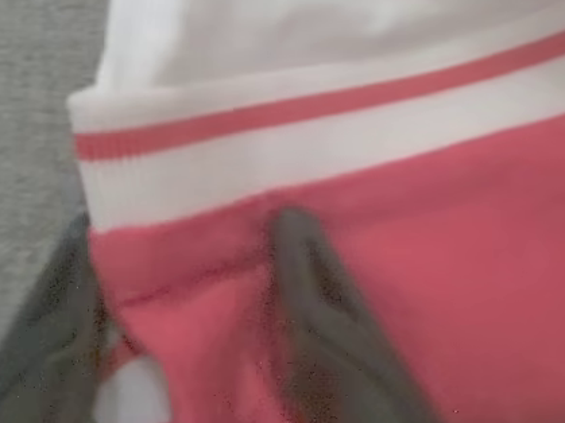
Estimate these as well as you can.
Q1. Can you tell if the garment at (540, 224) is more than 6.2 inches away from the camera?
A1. No

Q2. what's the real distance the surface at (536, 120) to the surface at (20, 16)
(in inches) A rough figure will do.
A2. Approx. 3 inches

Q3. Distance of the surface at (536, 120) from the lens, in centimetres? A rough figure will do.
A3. Approx. 11 centimetres

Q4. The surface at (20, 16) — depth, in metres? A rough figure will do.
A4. Approx. 0.11 metres

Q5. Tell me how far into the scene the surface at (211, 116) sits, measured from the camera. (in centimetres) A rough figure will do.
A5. Approx. 10 centimetres

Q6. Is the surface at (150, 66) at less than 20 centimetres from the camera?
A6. Yes

